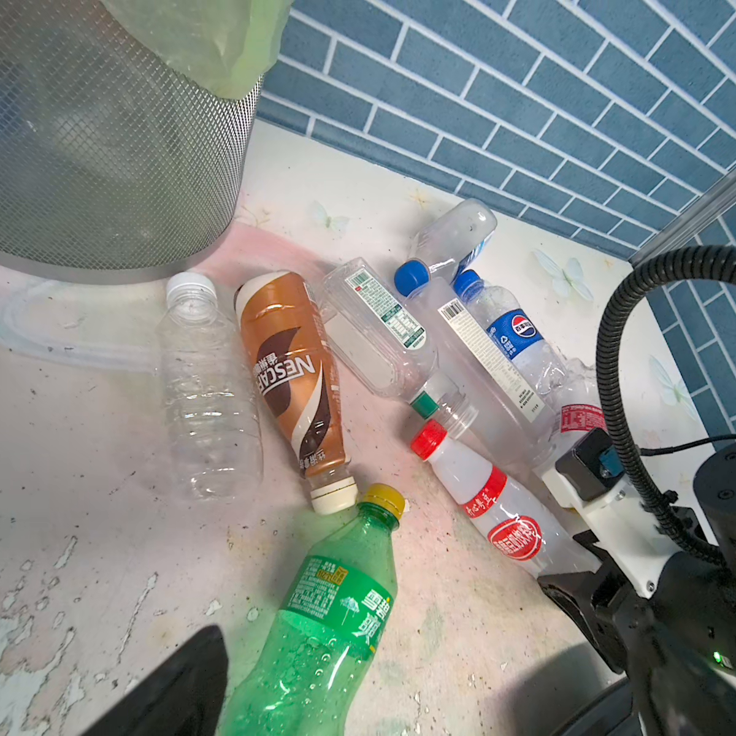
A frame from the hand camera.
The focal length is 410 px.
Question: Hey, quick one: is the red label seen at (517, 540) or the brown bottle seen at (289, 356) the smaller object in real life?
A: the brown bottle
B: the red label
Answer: B

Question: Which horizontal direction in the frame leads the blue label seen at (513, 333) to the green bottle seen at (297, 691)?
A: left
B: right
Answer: A

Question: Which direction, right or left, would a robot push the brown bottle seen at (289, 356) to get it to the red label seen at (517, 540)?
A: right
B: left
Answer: A

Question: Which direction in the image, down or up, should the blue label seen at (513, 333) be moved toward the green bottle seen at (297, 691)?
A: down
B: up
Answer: A

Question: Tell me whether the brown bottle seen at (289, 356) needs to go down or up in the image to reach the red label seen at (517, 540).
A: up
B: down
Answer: B

